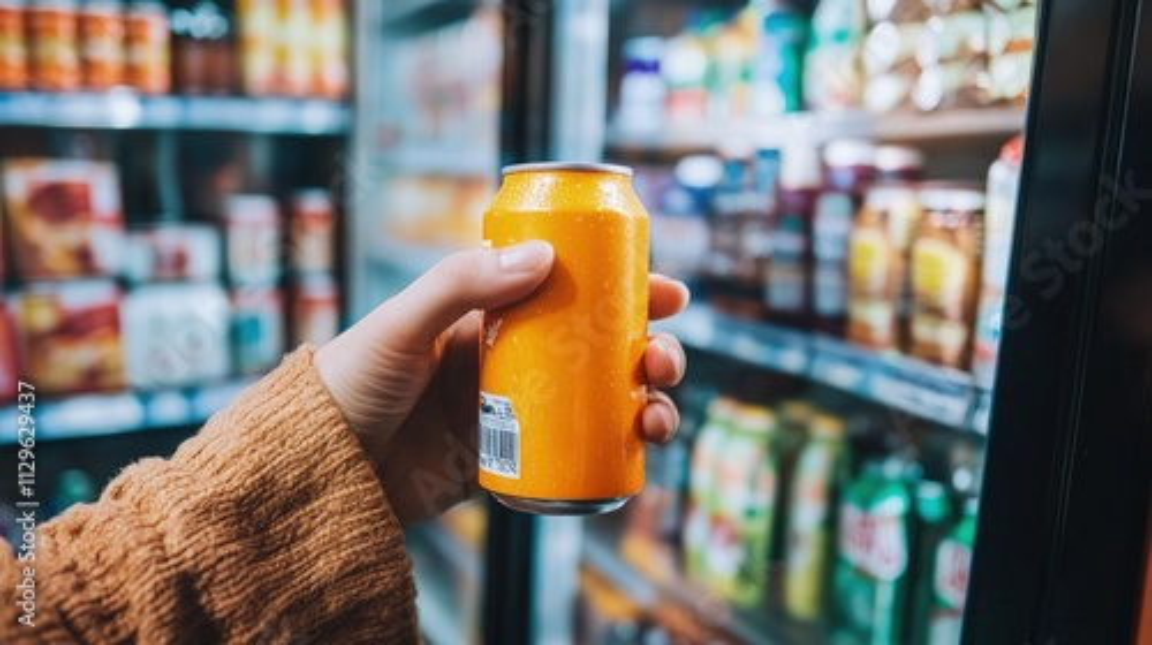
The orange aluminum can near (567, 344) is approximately 0.065 m in width.
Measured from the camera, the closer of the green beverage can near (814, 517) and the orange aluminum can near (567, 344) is the orange aluminum can.
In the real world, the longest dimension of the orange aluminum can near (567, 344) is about 0.143 m.
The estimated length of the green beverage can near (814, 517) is 0.132 m.
